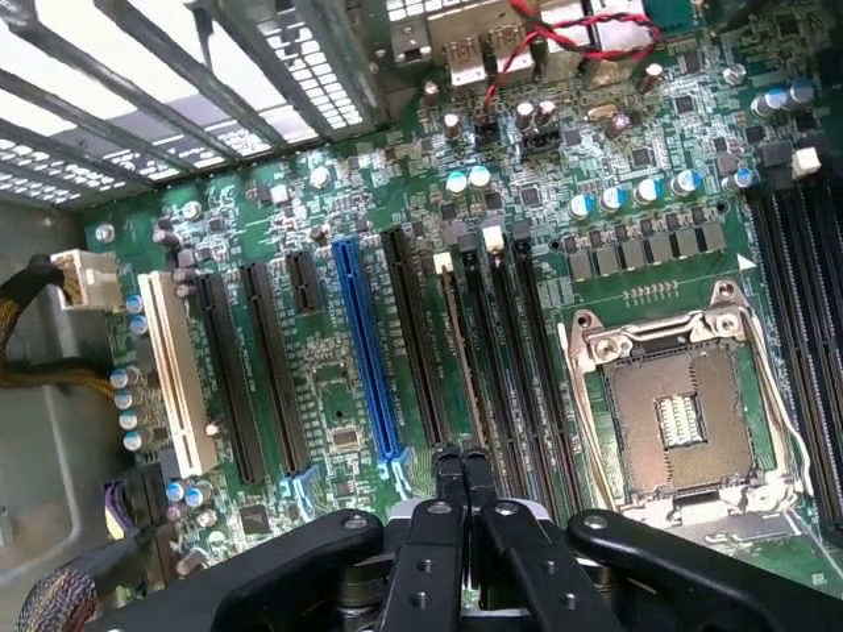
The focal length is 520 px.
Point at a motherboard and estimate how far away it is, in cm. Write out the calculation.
Position in the image: (524, 279)
Edge pixels: (125, 299), (779, 299)
Span in the image = 779 - 125 = 654 px
Real span ≈ 26.4 cm
Depth = focal length * real span / span in the image = 520 * 26.4 / 654 = 21.0 cm
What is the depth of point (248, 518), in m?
0.223
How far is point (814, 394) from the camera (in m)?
0.198
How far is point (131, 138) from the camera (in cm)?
17.6
